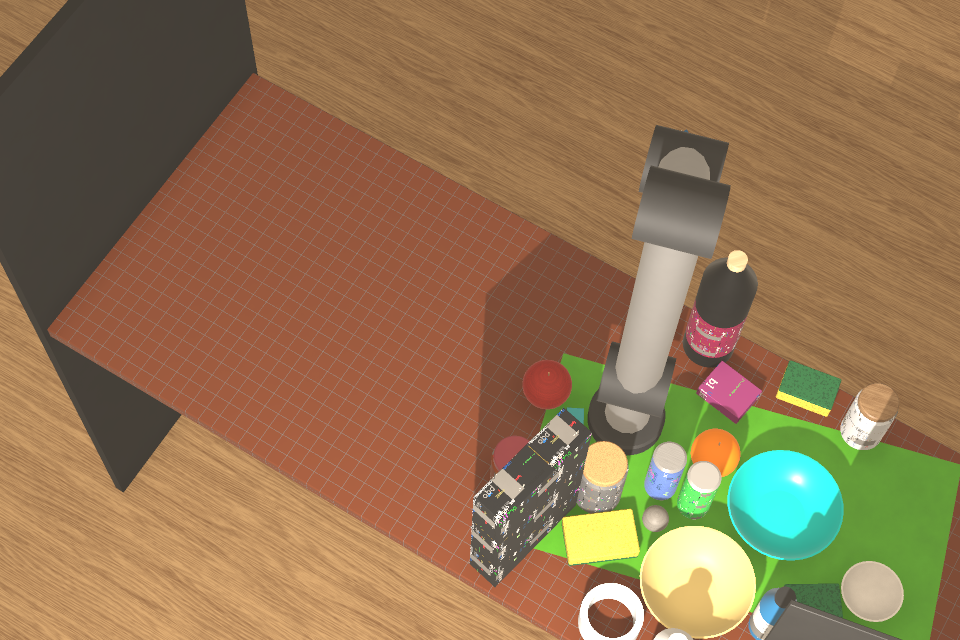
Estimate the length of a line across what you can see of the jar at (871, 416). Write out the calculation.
Actual span ≈ 6.5 cm
Edges: (852, 404), (887, 427)
Apparent span = sqrt((887 - 852)^2 + (427 - 404)^2) = 42 px
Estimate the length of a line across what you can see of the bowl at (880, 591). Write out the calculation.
Actual span ≈ 9.7 cm
Edges: (841, 591), (903, 591)
Apparent span = 903 - 841 = 62 px
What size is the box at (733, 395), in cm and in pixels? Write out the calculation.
Actual span ≈ 8.6 cm
Edges: (708, 376), (749, 407)
Apparent span = sqrt((749 - 708)^2 + (407 - 376)^2) = 51 px
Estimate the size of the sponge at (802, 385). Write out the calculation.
Actual span ≈ 9.1 cm
Edges: (782, 378), (834, 398)
Apparent span = sqrt((834 - 782)^2 + (398 - 378)^2) = 56 px
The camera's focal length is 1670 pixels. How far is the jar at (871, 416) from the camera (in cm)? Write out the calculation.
Distance from the camera = focal length * actual span / apparent span = 1670 * 6.5 / 42 = 258.5 cm
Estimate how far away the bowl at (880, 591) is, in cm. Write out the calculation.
Distance from the camera = focal length * actual span / apparent span = 1670 * 9.7 / 62 = 261.3 cm
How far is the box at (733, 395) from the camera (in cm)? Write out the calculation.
Distance from the camera = focal length * actual span / apparent span = 1670 * 8.6 / 51 = 281.6 cm
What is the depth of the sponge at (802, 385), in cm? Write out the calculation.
Distance from the camera = focal length * actual span / apparent span = 1670 * 9.1 / 56 = 271.4 cm
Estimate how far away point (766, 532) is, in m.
2.685
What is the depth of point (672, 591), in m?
2.640
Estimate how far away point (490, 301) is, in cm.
285.8
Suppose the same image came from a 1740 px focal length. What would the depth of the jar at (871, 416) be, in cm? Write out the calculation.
Distance from the camera = focal length * actual span / apparent span = 1740 * 6.5 / 42 = 269.3 cm
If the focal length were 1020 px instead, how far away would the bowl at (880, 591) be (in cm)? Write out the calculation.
Distance from the camera = focal length * actual span / apparent span = 1020 * 9.7 / 62 = 159.6 cm
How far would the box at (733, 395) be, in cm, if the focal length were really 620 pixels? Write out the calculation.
Distance from the camera = focal length * actual span / apparent span = 620 * 8.6 / 51 = 104.5 cm
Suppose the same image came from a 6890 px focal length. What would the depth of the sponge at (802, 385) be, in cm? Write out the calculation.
Distance from the camera = focal length * actual span / apparent span = 6890 * 9.1 / 56 = 1119.6 cm
